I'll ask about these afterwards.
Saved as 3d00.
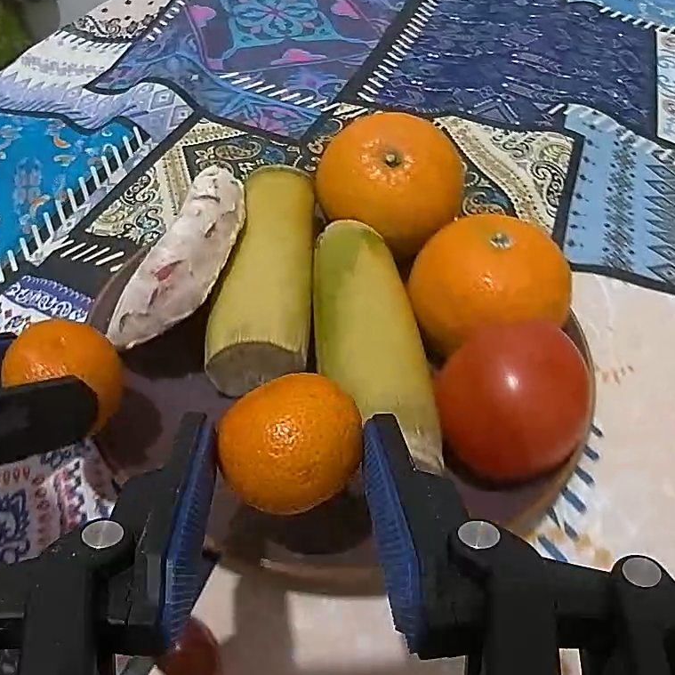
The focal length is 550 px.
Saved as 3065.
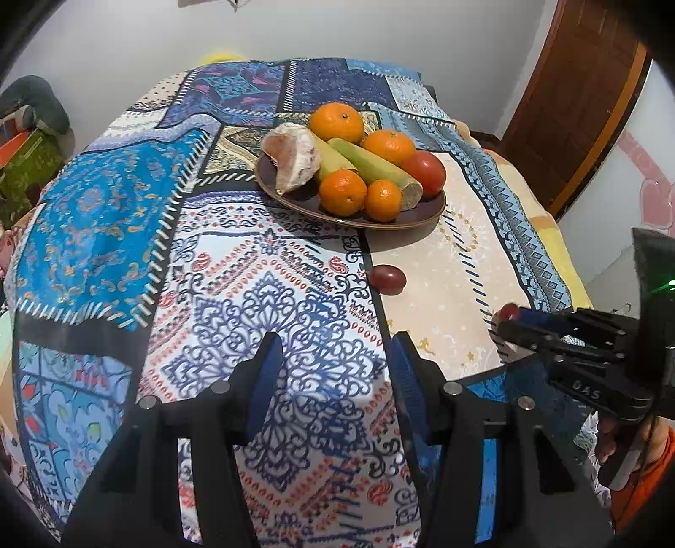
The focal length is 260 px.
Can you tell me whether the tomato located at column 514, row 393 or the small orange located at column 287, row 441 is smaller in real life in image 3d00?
small orange

